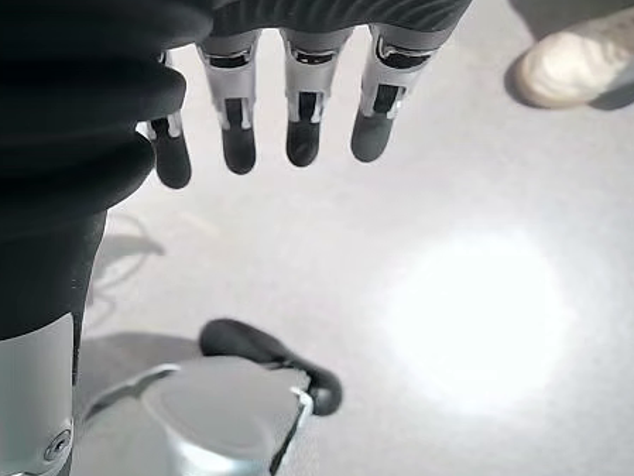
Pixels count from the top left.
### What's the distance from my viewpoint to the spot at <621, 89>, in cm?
55.5 cm.

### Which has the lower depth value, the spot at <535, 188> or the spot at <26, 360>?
The spot at <26, 360>.

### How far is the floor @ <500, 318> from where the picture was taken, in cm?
53.0 cm.

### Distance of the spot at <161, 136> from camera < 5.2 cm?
No.

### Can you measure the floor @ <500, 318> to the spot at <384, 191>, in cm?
19.9 cm.

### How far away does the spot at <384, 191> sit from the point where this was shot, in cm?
53.6 cm.

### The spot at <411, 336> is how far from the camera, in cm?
52.5 cm.

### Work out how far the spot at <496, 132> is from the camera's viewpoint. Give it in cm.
54.6 cm.

